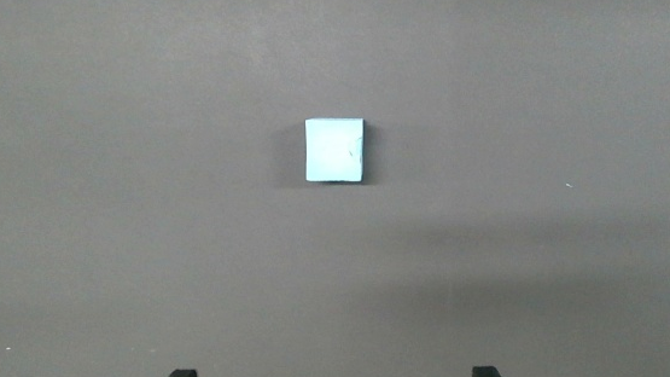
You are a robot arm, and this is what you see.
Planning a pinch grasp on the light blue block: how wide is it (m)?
About 0.057 m
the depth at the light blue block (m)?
About 0.474 m
